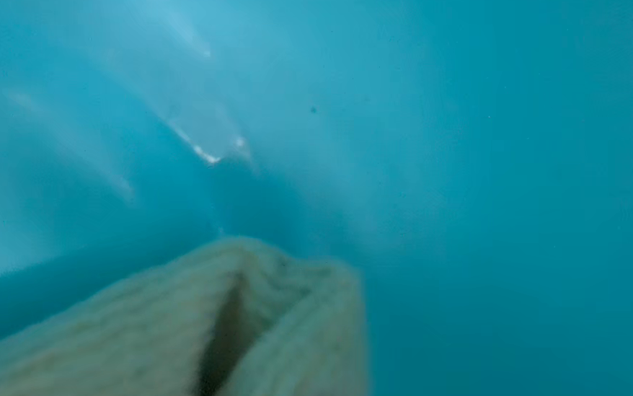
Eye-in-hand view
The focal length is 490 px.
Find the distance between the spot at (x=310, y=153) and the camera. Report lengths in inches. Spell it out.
Three inches
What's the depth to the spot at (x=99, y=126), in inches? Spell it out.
Three inches
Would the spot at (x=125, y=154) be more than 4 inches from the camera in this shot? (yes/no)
No
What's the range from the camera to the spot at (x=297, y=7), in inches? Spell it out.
Three inches
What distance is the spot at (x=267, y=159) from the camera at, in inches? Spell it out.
Three inches
